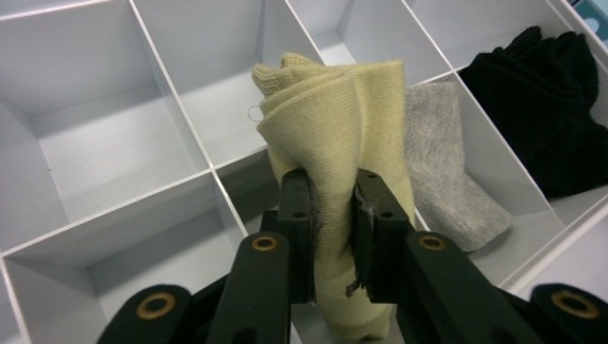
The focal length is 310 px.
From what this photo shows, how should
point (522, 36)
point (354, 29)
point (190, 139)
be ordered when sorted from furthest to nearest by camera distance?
point (354, 29) > point (522, 36) > point (190, 139)

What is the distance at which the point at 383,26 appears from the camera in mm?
174

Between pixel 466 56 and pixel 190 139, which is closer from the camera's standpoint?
pixel 190 139

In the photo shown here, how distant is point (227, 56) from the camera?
0.18m

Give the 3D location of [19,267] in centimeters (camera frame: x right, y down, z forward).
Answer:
(-8.2, 2.7, 8.9)

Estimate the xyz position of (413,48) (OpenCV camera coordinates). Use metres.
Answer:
(0.058, -0.065, 0.163)

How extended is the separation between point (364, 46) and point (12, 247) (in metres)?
0.19

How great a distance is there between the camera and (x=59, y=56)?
13.0 centimetres

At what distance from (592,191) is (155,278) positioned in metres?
0.19

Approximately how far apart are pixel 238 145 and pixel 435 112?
99 millimetres

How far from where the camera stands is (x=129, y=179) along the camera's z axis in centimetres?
15.0

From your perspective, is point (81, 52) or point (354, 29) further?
point (354, 29)

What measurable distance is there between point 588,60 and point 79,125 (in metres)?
0.24

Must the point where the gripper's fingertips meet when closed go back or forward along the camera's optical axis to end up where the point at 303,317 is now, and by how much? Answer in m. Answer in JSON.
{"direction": "forward", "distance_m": 0.034}

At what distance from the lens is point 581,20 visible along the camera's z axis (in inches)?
5.81

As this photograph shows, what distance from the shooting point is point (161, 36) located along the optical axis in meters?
0.15

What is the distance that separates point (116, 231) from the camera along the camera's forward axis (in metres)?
0.11

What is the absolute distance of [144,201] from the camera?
10.2 cm

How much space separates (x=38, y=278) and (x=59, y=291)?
0.036 ft

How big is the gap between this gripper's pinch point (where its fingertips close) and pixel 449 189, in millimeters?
58

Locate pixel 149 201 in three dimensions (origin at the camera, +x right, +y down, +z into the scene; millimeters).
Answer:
(-52, 10, 104)

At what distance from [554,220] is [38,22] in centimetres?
21.3

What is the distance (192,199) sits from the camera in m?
0.12

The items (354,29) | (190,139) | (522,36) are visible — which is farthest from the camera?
(354,29)

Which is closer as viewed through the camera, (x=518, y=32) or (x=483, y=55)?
(x=483, y=55)

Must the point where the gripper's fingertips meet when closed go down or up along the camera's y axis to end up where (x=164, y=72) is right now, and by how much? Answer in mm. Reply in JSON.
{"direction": "up", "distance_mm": 44}

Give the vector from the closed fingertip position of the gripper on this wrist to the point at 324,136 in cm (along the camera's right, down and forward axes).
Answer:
(-0.4, -1.6, -3.4)
